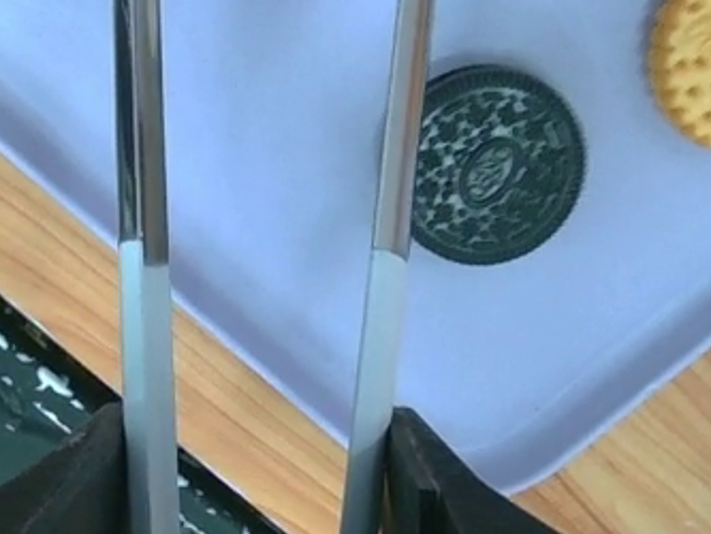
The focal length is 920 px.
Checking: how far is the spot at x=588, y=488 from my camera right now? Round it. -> Around 26 centimetres
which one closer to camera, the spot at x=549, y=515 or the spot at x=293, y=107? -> The spot at x=293, y=107
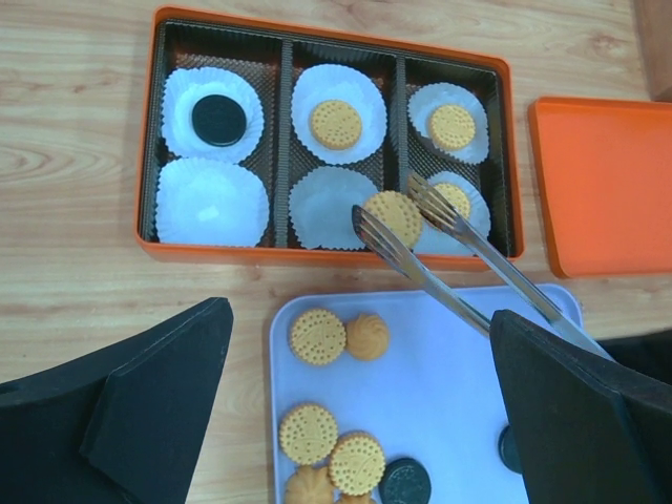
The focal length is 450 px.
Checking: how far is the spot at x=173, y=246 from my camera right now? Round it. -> Around 34 centimetres
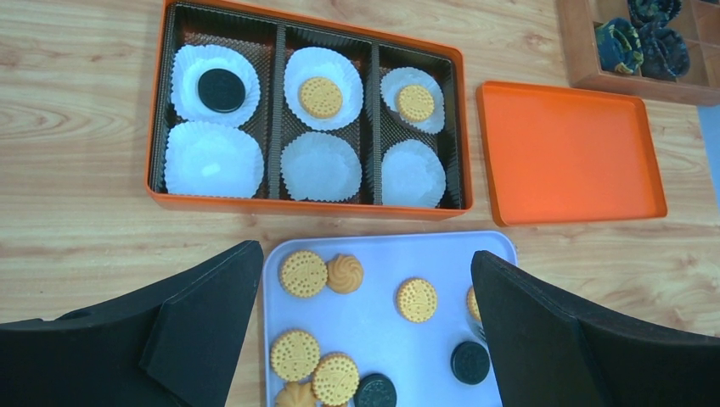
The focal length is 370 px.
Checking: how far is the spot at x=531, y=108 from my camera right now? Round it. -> Around 53 centimetres
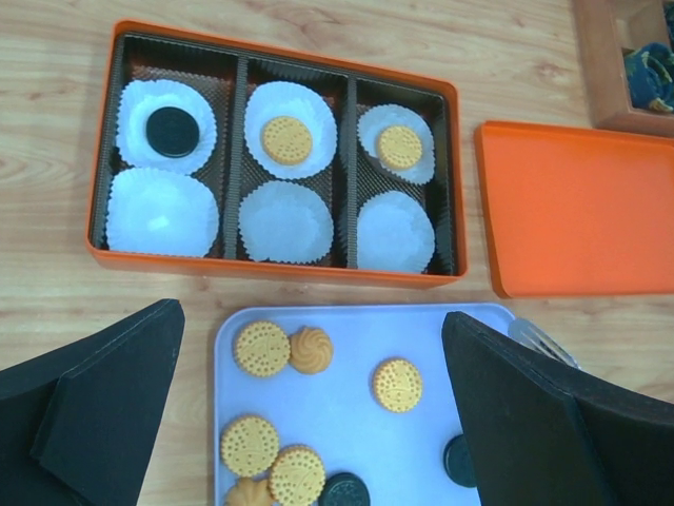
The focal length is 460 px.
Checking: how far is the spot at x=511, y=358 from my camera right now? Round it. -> Around 10 centimetres
